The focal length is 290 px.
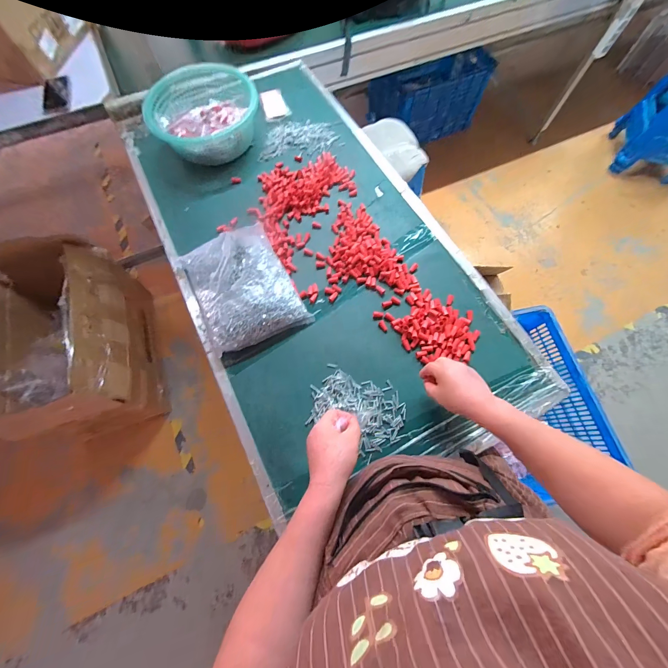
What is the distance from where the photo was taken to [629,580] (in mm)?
170

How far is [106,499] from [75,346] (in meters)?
0.639

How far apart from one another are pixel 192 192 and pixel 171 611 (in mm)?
1410

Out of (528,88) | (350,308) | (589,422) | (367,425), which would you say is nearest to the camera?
(367,425)

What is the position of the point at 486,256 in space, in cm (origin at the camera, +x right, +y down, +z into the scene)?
(87.2, -44.3, 167.8)

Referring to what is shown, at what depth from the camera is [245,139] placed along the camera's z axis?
774mm

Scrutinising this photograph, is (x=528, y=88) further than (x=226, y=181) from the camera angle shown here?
Yes

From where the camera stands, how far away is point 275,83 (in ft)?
2.945

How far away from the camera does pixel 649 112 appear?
158.7 centimetres

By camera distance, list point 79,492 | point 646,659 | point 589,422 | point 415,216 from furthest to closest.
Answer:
point 79,492, point 589,422, point 415,216, point 646,659

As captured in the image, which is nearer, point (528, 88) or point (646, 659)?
point (646, 659)

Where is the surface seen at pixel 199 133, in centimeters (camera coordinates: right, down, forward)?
(-33.7, -50.4, 74.0)

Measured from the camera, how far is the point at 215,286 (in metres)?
0.612

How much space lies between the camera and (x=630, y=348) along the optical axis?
143.3 cm

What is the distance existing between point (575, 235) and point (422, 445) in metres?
1.746

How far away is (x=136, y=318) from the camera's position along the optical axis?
123.3cm

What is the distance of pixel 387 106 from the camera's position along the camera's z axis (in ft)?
5.621

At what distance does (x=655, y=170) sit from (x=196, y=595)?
3161 millimetres

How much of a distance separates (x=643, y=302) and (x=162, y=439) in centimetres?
237.3

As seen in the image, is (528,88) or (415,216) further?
(528,88)

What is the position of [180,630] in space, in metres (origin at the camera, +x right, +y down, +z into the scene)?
(-0.539, 1.039, 1.031)

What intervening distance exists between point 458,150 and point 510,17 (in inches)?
30.85

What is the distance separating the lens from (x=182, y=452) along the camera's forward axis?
123.3cm
